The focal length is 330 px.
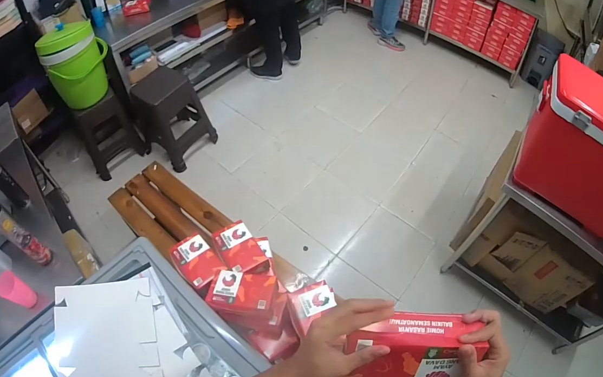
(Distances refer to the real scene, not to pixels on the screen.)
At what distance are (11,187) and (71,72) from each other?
2.672 feet

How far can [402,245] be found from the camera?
1.718 m

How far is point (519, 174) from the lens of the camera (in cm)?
94.6

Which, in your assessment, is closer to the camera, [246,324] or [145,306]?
[145,306]

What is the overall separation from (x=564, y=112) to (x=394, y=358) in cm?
77.1

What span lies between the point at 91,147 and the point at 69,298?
144.2cm

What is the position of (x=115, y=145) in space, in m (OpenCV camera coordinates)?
(-1.193, -0.248, 1.888)

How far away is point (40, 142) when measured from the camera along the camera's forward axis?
183.3 cm

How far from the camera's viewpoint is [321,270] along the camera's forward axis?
1661 millimetres

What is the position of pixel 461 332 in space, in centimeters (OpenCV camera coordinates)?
(19.8, 18.4, 35.2)

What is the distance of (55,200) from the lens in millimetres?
1622

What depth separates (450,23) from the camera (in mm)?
2452

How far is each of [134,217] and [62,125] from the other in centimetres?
119.9

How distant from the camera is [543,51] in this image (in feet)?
7.038

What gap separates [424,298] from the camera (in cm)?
151.7

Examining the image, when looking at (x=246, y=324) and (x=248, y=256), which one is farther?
(x=248, y=256)

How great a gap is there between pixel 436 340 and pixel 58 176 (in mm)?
2427

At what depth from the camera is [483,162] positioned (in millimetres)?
1992

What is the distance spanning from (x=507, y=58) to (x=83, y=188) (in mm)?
3374

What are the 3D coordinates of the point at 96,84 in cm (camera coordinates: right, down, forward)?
(-108.9, -52.5, 146.0)
